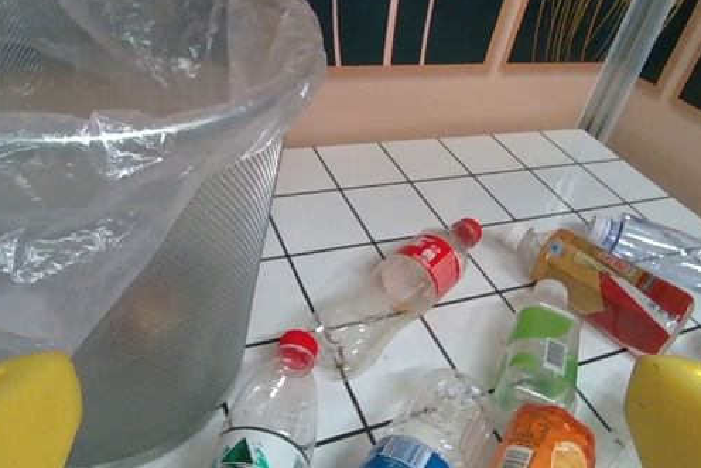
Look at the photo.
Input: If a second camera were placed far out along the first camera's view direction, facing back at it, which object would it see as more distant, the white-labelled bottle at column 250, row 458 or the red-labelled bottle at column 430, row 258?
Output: The white-labelled bottle.
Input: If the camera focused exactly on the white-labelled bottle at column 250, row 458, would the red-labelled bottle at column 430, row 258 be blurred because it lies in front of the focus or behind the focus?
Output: Behind the focus.
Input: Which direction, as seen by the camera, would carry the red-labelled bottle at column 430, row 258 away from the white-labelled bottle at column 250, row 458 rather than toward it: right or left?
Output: Right.
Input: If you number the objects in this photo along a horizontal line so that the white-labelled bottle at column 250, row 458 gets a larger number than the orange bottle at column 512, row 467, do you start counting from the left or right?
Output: Right.
